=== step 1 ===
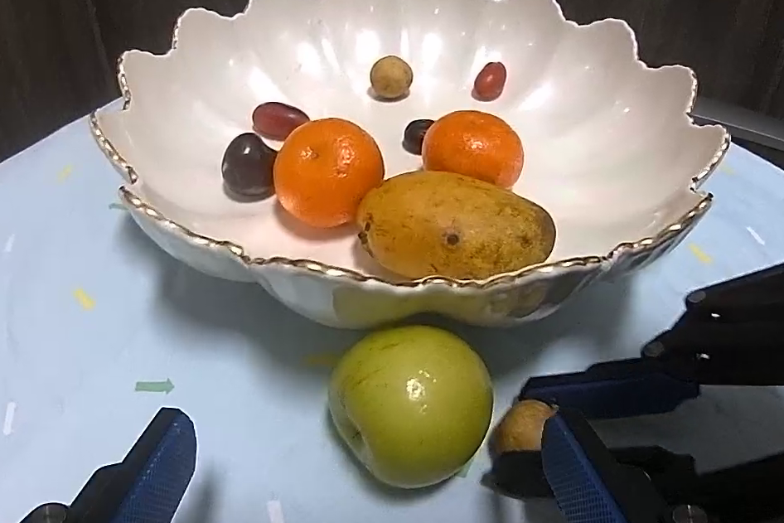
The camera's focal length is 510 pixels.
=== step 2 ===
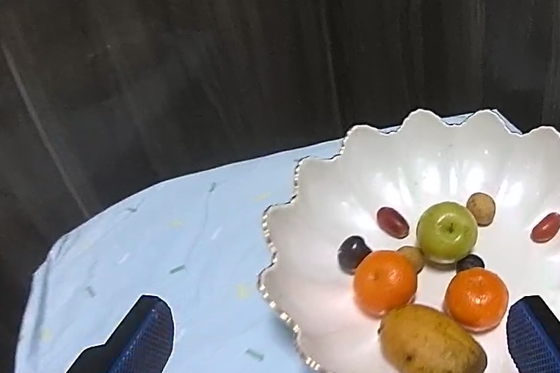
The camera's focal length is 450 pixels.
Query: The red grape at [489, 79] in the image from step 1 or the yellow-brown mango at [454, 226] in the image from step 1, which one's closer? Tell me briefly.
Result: Pretty sure it's the yellow-brown mango.
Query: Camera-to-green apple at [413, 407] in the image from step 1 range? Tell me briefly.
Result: Somewhere near 12.7 cm.
